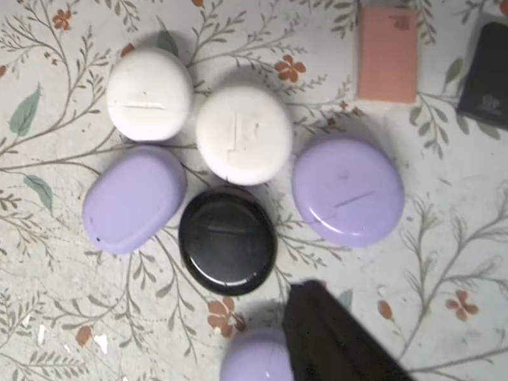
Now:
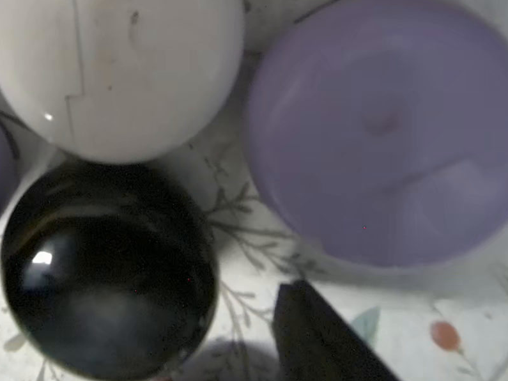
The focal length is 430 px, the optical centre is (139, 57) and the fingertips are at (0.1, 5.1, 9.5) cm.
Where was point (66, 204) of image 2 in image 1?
[217, 200]
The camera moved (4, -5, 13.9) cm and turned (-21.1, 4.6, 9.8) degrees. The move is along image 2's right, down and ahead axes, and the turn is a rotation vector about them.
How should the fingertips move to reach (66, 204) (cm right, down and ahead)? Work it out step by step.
Match in image 1: (217, 200)
Lens distortion: small
Corrected for the turn = (217, 200) rotated by (21.1, -4.6, -9.8) degrees = (188, 25)
Parallax in y = 25 − 204 = -179 px
Pixels from centre = 25 − 57 = -32 px
Depth = (focal length × move down − pixels from centre × move ahead) / parallax = (430 × (-5) − (-32) × 13.9) / (-179) = (-2150 − (-444.8)) / (-179) = -1705.2 / (-179) = 9.5 cm
Right of the camera ≈ -1.6 cm
Down from the camera ≈ 3.0 cm
From the fingertips = (right, down, depth) − fingertips = (-1.6, 3.0, 9.5) − (0.1, 5.1, 9.5) = (-1.7, -2.1, 0.0) cm
Between the fingers? no
